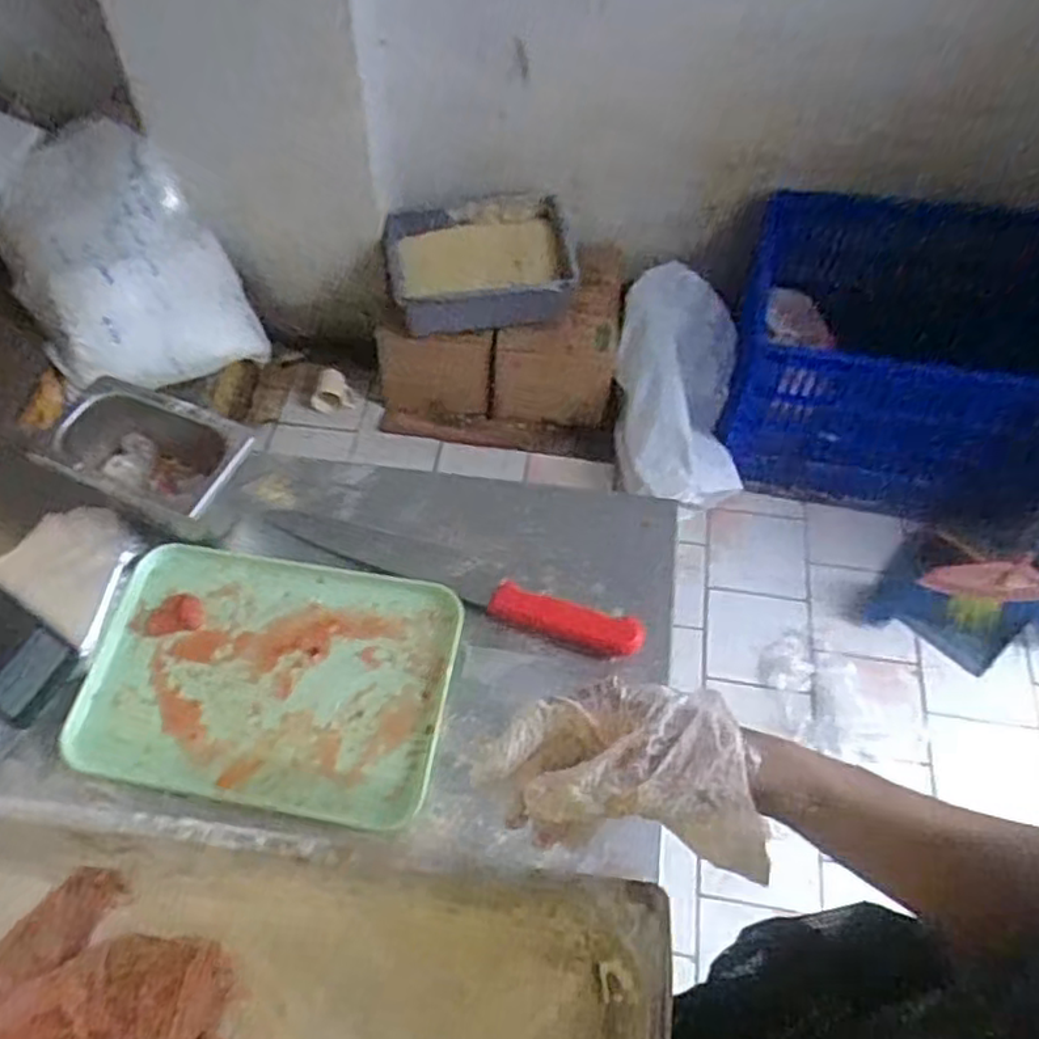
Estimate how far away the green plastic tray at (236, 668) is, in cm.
68.8
